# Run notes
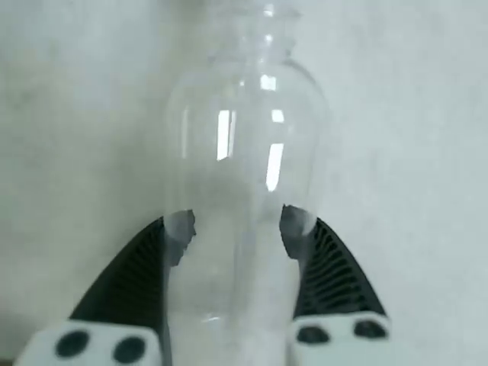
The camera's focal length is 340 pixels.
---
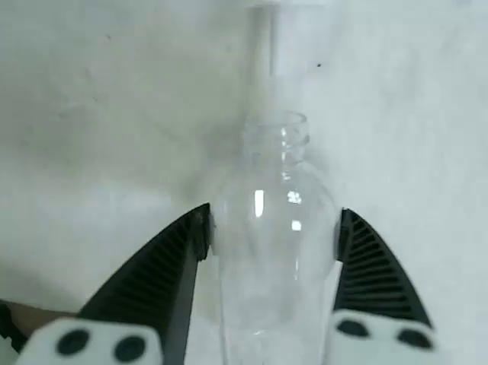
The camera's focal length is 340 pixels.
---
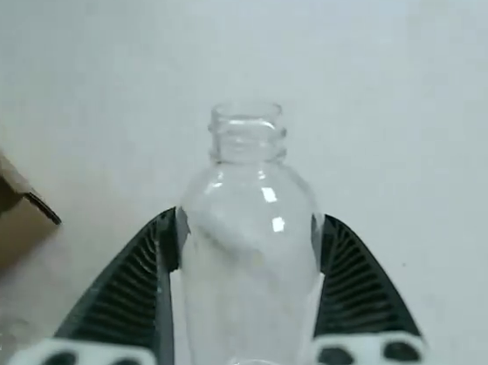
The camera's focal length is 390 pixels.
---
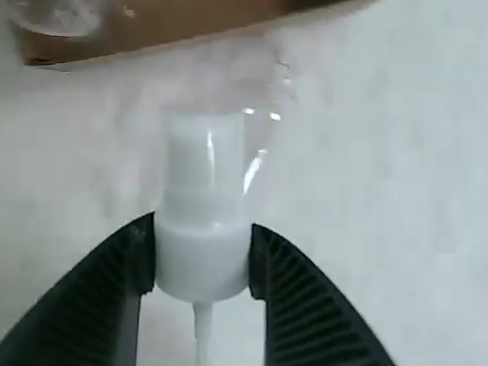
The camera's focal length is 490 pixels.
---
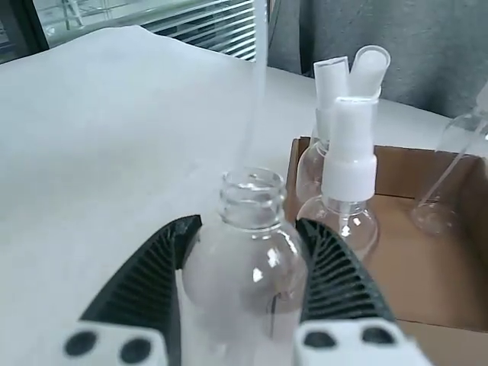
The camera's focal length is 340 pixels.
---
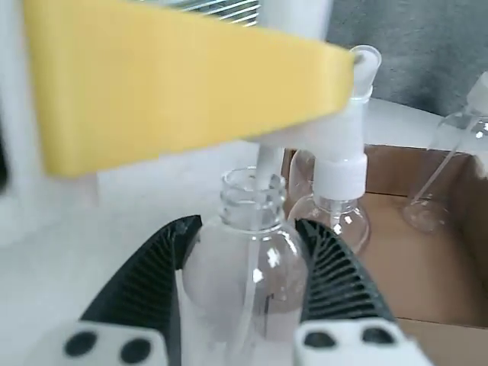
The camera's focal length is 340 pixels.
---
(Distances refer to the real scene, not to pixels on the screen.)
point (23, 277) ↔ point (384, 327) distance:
27 centimetres
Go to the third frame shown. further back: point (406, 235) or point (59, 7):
point (59, 7)
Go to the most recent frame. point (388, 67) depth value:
43 centimetres
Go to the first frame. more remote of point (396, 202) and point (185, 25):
point (396, 202)
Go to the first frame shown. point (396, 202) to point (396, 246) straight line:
2 centimetres
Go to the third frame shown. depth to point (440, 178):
28 centimetres
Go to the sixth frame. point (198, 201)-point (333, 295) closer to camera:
point (333, 295)
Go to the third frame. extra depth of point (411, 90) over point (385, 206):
5 centimetres
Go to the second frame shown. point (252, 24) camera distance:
12 centimetres
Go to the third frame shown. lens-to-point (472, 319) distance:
24 centimetres
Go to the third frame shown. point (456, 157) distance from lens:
29 centimetres
